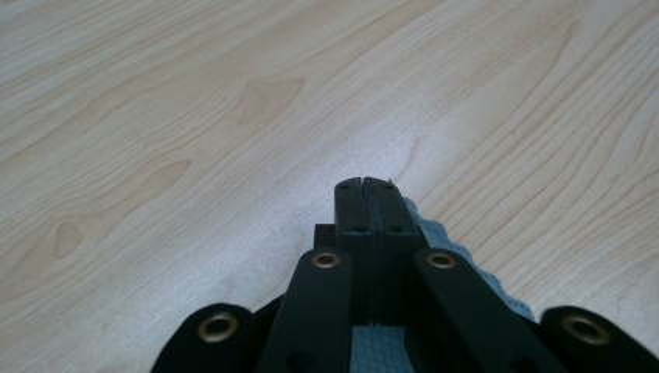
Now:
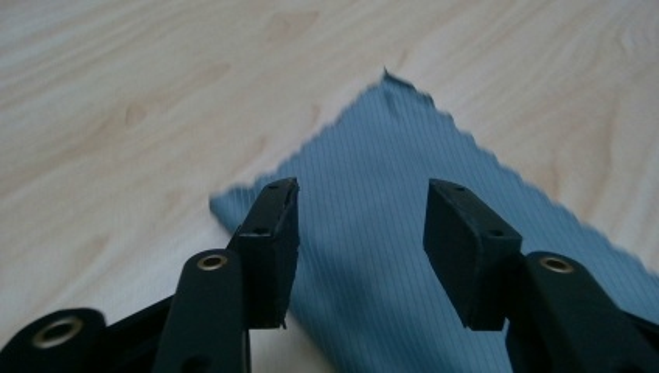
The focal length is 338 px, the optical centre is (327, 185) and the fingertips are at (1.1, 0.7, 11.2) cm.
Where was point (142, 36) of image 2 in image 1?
[81, 116]
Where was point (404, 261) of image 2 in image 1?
out of view
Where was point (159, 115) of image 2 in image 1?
[97, 240]
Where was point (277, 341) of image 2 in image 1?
out of view
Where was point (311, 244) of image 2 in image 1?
out of view
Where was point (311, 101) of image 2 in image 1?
[294, 219]
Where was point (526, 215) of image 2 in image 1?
out of view
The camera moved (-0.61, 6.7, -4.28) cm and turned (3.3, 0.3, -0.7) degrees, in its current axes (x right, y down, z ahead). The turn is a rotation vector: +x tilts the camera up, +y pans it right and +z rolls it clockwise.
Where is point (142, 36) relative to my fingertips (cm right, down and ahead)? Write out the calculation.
In image 1: (81, 116)
Lens distortion: small
With the camera's turn undone = (81, 116) rotated by (-3.3, -0.3, 0.7) degrees = (82, 133)
Shift in y = 133 − 36 = 97 px
Pixels from centre = 133 − 185 = -52 px
Depth = (focal length × move down − pixels from centre × move ahead) ÷ shift = (338 × 6.7 − (-52) × (-4.28)) ÷ 97 = (2264.6 − 222.56) ÷ 97 = 2042.04 ÷ 97 = 21.1 cm
Right of the camera ≈ -11.8 cm
Down from the camera ≈ -9.4 cm
Offset = (right, down, depth) − fingertips = (-11.8, -9.4, 21.1) − (1.1, 0.7, 11.2) = (-12.9, -10.1, 9.9) cm
If I closed now, would that point be between the fingertips? no
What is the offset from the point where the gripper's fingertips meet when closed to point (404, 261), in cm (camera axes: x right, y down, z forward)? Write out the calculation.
In image 1: out of view, so can't triangulate
Depth by eye ≈ 13.8 cm
Right of the camera = (x − centre x) × depth ÷ focal length = (404 − 327) × 13.8 ÷ 338 = 3.1 cm
Down from the camera = (y − centre y) × depth ÷ focal length = (261 − 185) × 13.8 ÷ 338 = 3.1 cm
Offset = (right, down, depth) − fingertips = (3.1, 3.1, 13.8) − (1.1, 0.7, 11.2) = (2.0, 2.4, 2.6) cm
If I closed now, would that point be between the fingertips? no
